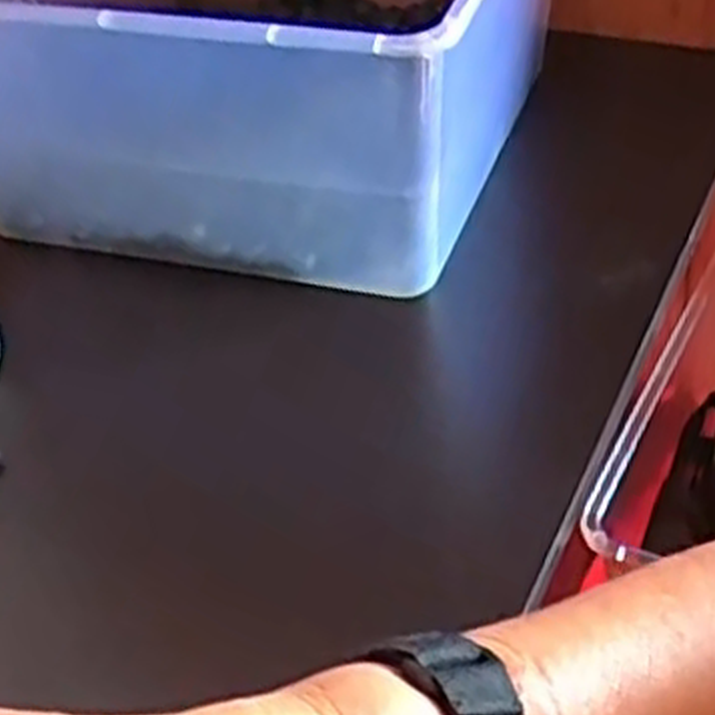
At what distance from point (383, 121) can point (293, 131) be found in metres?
0.041

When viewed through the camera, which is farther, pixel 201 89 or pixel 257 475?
pixel 257 475

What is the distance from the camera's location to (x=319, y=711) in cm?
27.6

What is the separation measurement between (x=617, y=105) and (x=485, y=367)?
259 mm

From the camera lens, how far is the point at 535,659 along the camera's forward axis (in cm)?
30.8

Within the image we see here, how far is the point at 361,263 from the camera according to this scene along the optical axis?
0.551 m

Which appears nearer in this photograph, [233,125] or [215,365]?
[233,125]

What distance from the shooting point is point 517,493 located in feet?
1.791

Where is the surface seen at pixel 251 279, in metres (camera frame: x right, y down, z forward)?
(-0.052, -0.039, 0.570)

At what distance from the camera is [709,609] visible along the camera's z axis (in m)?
0.328

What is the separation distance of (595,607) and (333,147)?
239 mm

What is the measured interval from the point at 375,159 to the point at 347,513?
0.586 ft

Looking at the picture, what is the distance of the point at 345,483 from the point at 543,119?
0.296m

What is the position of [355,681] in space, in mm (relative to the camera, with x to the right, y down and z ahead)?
(0, 80, 286)

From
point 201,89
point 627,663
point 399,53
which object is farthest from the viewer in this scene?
point 201,89

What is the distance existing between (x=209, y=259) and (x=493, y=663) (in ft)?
1.078

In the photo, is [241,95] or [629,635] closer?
[629,635]

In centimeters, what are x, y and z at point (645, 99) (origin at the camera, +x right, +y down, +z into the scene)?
(18.6, -16.6, 73.3)

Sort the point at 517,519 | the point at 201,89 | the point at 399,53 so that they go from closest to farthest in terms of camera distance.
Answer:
the point at 399,53
the point at 201,89
the point at 517,519

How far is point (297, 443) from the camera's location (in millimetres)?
564

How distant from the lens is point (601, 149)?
735 mm

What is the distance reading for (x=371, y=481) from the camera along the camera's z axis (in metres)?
0.561

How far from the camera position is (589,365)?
0.556 meters
